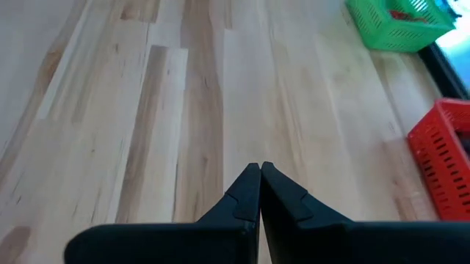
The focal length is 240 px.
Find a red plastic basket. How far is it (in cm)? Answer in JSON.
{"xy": [439, 154], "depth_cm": 24.3}
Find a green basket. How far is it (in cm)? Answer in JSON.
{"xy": [391, 34], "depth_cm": 33.2}
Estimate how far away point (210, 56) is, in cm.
29.5
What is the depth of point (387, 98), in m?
0.32
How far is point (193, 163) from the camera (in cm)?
22.5
